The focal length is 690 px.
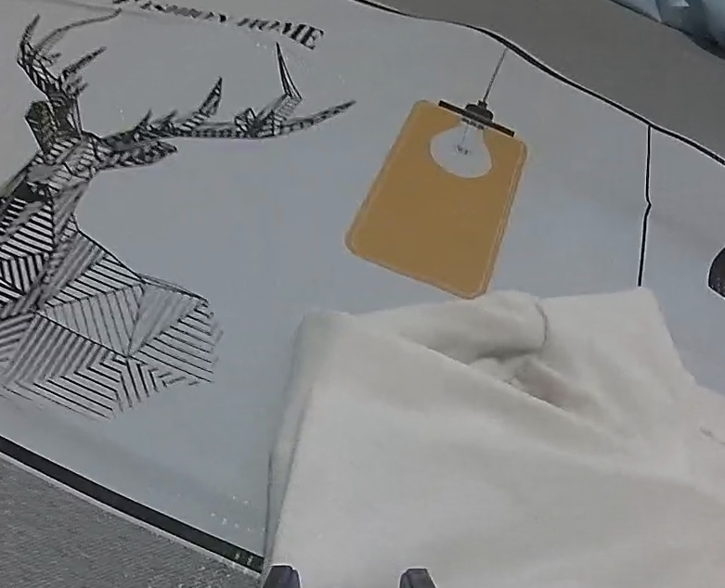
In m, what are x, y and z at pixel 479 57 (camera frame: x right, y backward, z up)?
(0.067, -0.385, 0.140)

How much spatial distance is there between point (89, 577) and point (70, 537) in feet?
0.048

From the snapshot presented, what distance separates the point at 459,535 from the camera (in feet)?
0.629

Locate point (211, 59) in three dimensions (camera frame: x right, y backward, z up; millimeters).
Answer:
(-76, -337, 123)

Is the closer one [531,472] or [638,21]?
[531,472]

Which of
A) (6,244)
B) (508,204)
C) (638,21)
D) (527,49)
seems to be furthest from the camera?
(638,21)

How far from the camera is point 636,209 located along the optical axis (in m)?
0.335

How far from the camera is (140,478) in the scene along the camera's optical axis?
20.6 centimetres

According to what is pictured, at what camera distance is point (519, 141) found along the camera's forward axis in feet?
1.130

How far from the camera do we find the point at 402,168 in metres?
0.312

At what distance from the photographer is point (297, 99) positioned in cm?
32.8

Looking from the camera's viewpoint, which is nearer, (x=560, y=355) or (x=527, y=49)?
(x=560, y=355)

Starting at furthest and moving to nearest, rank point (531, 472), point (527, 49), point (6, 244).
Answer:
1. point (527, 49)
2. point (6, 244)
3. point (531, 472)

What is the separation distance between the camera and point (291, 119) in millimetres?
319

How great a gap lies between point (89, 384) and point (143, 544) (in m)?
0.060

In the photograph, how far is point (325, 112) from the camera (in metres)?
0.325

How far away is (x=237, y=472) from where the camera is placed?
8.41 inches

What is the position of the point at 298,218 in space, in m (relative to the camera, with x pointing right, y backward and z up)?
(-0.026, -0.282, 0.031)

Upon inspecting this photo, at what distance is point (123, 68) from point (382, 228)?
16.0 cm

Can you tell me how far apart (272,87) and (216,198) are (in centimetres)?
8.2

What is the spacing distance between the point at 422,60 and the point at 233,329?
207 millimetres

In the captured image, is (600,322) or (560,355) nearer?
(560,355)

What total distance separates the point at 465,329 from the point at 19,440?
0.503 feet
